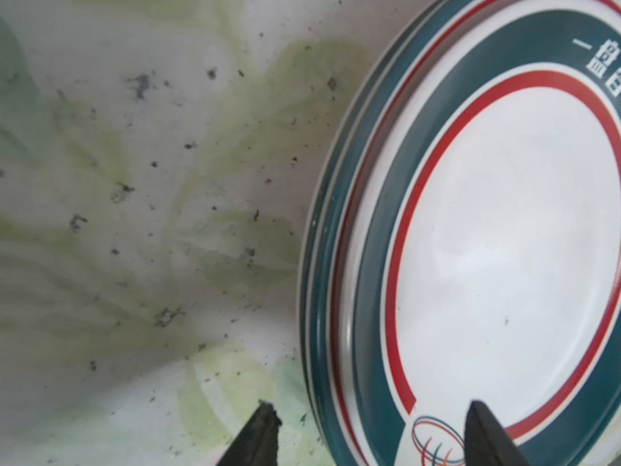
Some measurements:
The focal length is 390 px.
Prompt: Could you estimate how far the spot at (334, 379) is from the camera? Roughly is fine.
Response: 11 cm

Prompt: How far apart are the spot at (244, 389) and the spot at (595, 274) in real space, point to point? Roughly is fine.
Response: 16 cm

Prompt: Estimate the camera's range to the spot at (244, 389). Roughly is fine.
Response: 13 cm

Prompt: What distance separates the spot at (124, 325) from the camera? Roughly is fine.
Response: 11 cm

Prompt: what depth is the spot at (9, 127) at
Roughly is fine.
Response: 10 cm

Prompt: What is the distance between the camera and the spot at (187, 106)? Roughly is fine.
Response: 11 cm

Prompt: The spot at (595, 274) and the spot at (280, 318): which of them is farther from the lens?
Response: The spot at (595, 274)

